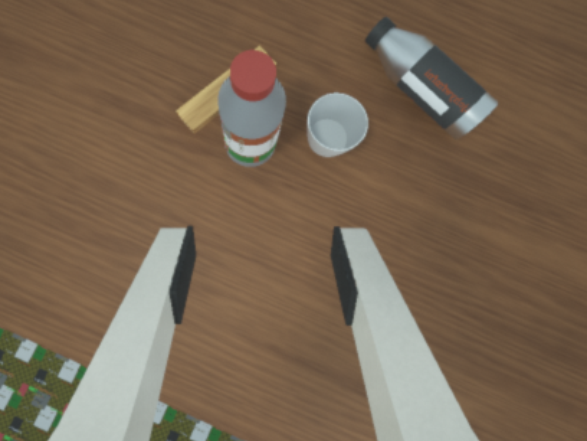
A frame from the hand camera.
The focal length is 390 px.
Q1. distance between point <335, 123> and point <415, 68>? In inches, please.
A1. 3

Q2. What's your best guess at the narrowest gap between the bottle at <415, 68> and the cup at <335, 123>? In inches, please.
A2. 2

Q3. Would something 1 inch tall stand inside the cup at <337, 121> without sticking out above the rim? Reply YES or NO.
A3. YES

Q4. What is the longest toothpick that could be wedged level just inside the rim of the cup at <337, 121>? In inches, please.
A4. 2

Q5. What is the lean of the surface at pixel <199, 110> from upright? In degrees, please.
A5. 90

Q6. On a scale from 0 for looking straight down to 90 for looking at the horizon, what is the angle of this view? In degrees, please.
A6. 10

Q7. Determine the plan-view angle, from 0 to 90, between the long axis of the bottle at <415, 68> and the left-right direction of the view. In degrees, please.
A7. 45

